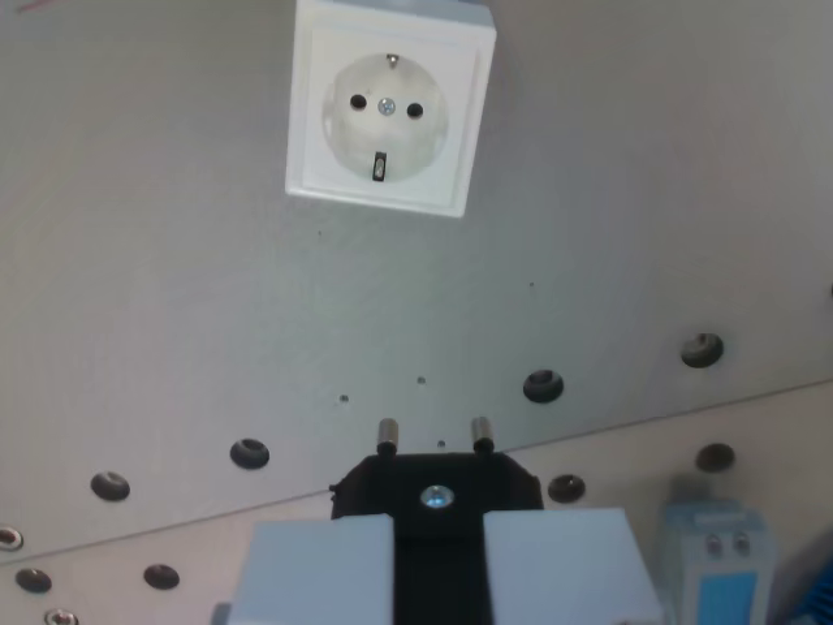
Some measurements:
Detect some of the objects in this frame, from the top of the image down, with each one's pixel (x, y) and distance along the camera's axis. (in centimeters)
- white power socket: [388, 97], 26.0 cm
- metal screw: [385, 106], 26.3 cm
- metal screw: [741, 539], 35.0 cm
- metal screw: [11, 541], 39.5 cm
- metal screw: [713, 544], 35.1 cm
- white and blue device: [717, 559], 34.9 cm

